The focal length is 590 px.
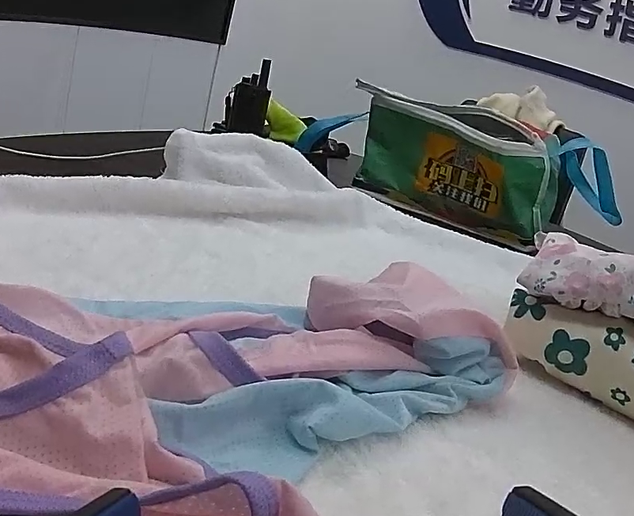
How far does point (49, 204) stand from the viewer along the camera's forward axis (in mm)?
465

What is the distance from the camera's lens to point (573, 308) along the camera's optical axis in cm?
34.5

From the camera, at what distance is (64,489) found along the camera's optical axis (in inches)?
6.40

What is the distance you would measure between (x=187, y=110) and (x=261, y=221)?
229.5cm

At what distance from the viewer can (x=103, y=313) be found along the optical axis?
29.8cm

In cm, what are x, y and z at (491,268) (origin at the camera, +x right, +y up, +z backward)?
(17.4, -0.8, -57.5)

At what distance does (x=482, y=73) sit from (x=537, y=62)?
26.9 cm

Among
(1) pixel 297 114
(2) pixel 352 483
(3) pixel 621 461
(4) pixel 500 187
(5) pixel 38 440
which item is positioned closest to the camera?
(5) pixel 38 440

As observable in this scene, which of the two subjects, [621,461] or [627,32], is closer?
[621,461]

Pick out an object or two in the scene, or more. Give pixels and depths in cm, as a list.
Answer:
- white towel (483, 487): 23.5 cm
- green bag (451, 171): 74.6 cm

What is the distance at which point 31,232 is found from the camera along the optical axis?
41.2cm

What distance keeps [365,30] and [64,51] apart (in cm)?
152.7

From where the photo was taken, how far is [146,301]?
1.048ft

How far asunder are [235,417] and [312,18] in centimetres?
294.7

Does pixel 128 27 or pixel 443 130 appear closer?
pixel 443 130

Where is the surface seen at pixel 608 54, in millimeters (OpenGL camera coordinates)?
(1257, 940, -2266)

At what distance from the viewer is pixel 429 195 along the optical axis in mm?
770

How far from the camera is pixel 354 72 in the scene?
296.0cm
